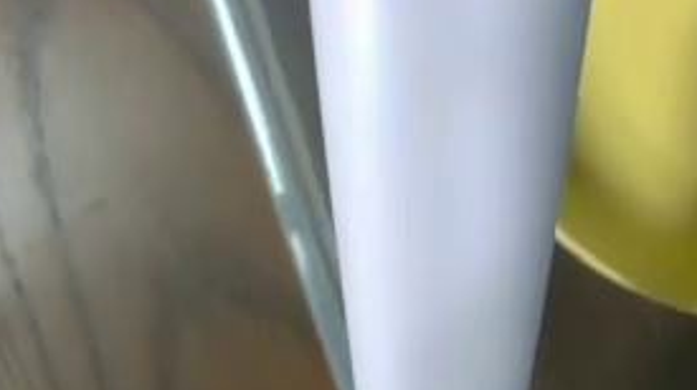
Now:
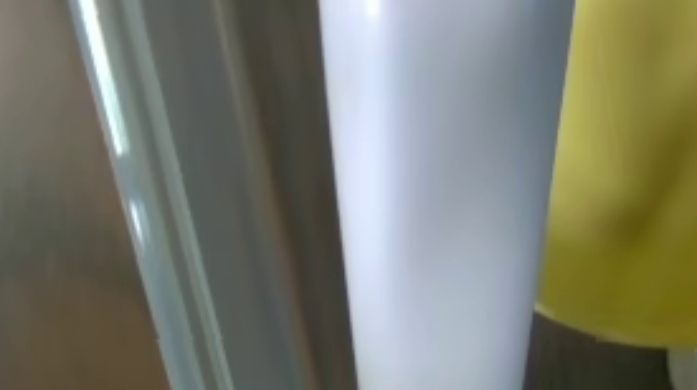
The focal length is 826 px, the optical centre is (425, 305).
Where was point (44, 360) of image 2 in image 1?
[216, 385]
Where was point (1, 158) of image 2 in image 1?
[169, 213]
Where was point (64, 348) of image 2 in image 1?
[232, 372]
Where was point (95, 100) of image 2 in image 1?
[241, 154]
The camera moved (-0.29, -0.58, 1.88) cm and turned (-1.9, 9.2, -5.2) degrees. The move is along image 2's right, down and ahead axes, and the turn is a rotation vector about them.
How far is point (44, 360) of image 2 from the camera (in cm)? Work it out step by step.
In image 1: (216, 385)
Lens distortion: small
Without the rotation = (216, 385) rotated by (1.9, -9.2, 5.2) degrees = (63, 335)
Disparity in y = 335 - 360 = -25 px
Pixels from centre = 335 - 305 = 30 px
Depth = (focal length · move down - pixels from centre · move ahead) / disparity = (826 · (-0.58) - 30 · 1.88) / (-25) = (-479.08 - 56.4) / (-25) = -535.48 / (-25) = 21.4 cm
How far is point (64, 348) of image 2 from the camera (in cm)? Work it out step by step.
In image 1: (232, 372)
Lens distortion: small
Without the rotation = (232, 372) rotated by (1.9, -9.2, 5.2) degrees = (82, 322)
Disparity in y = 322 - 348 = -26 px
Pixels from centre = 322 - 305 = 17 px
Depth = (focal length · move down - pixels from centre · move ahead) / disparity = (826 · (-0.58) - 17 · 1.88) / (-26) = (-479.08 - 31.96) / (-26) = -511.04 / (-26) = 19.7 cm
